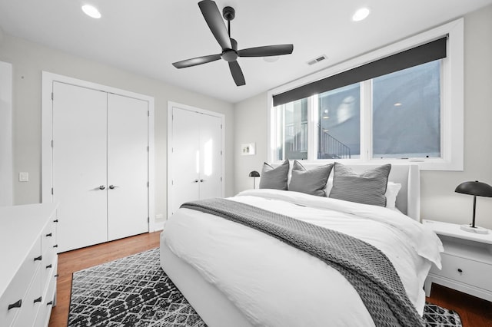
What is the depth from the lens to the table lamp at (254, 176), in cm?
365.7
